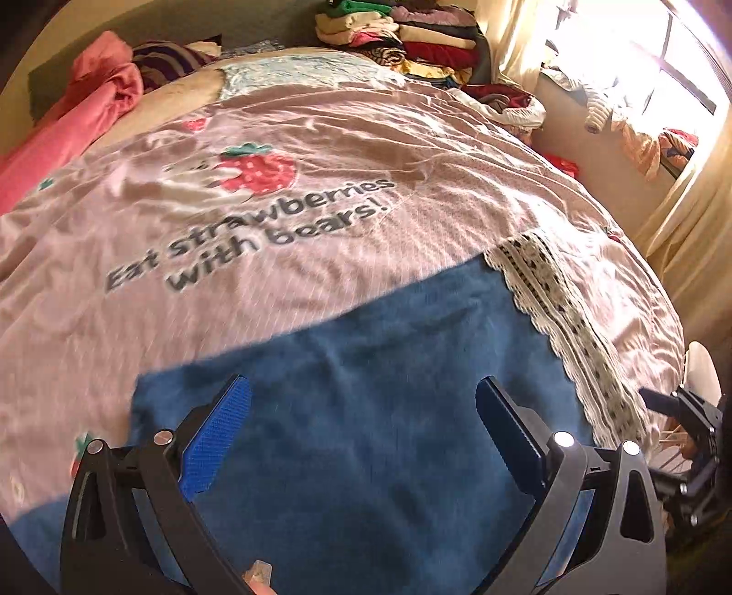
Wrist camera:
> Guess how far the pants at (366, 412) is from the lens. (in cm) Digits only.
12.4
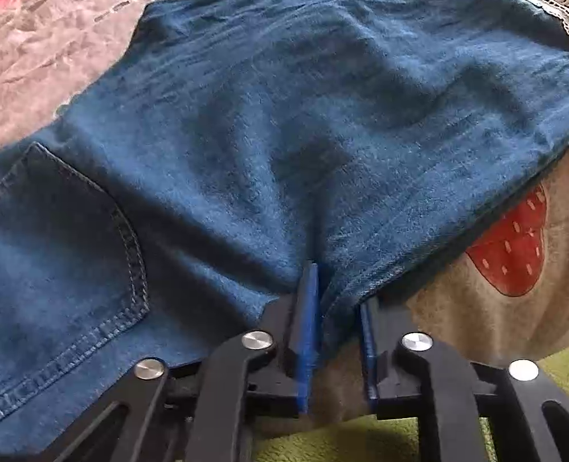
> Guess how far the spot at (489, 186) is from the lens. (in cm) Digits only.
11.6
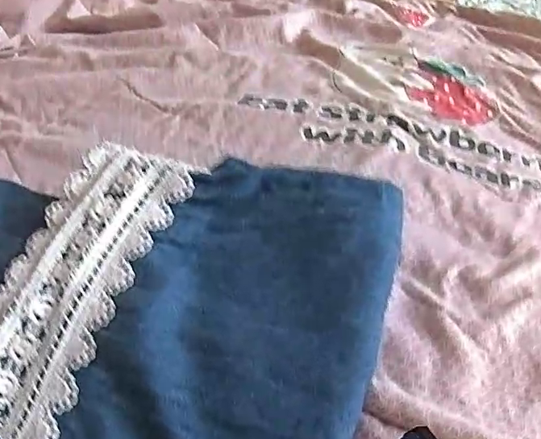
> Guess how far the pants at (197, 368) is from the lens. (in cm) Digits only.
19.1
